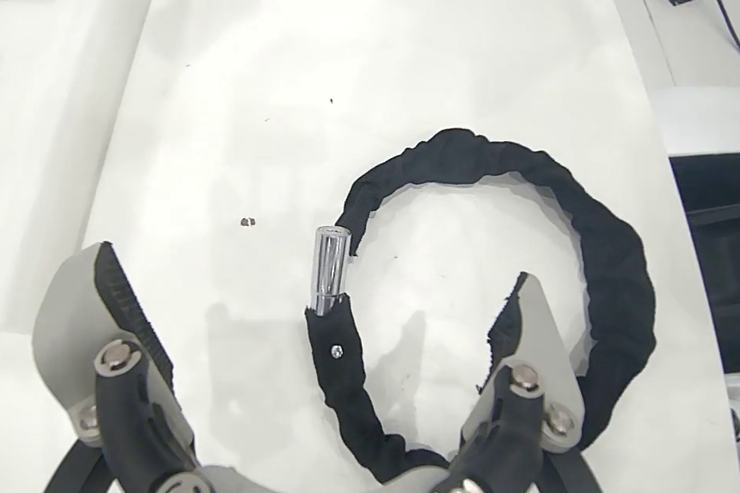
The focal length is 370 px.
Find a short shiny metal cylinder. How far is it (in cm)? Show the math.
Location: (328, 270)
Endpoints: (325, 314), (333, 226)
Size in pixels = √((333 - 325)² + (314 - 226)²) = 88 px
Real size ≈ 4.7 cm
Distance from the camera = focal length × real size / size in pixels = 370 × 4.7 / 88 = 19.8 cm
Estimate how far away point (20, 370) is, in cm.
22.0
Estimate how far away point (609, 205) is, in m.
0.237
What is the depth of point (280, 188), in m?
0.246
